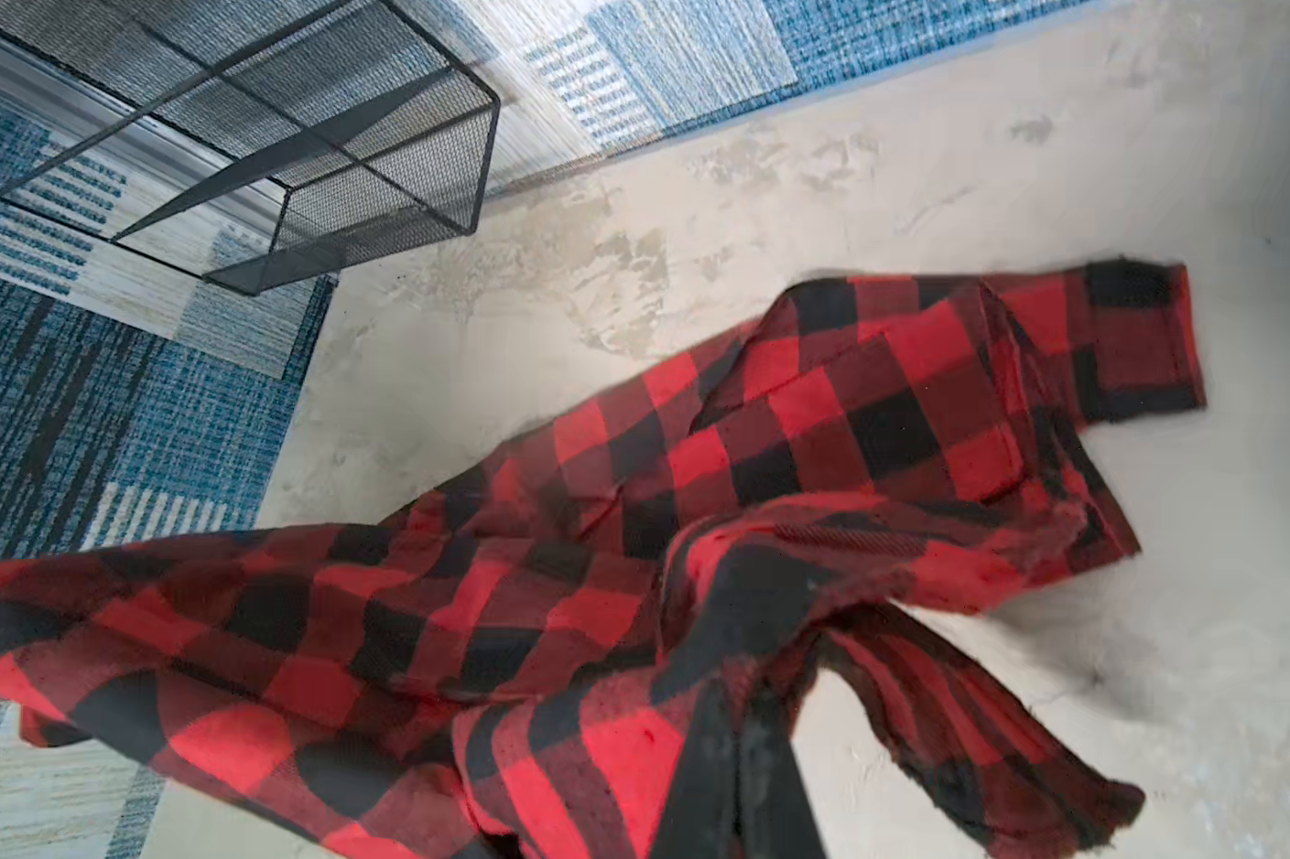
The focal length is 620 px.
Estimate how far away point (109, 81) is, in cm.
54.7
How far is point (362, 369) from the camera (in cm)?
63.2
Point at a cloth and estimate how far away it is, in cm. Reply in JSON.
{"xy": [453, 682], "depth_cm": 30.2}
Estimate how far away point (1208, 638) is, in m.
0.251
